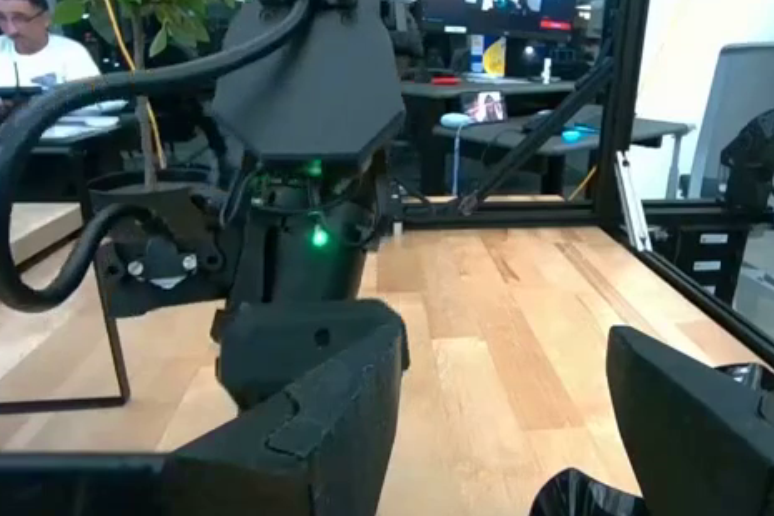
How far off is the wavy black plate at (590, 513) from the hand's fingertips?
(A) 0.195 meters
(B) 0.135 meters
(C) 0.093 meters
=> A
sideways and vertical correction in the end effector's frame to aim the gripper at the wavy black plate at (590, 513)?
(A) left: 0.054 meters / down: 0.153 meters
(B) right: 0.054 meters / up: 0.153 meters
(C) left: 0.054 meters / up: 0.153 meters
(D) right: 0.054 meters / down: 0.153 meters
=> D
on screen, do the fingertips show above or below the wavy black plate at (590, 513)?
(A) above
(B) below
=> A
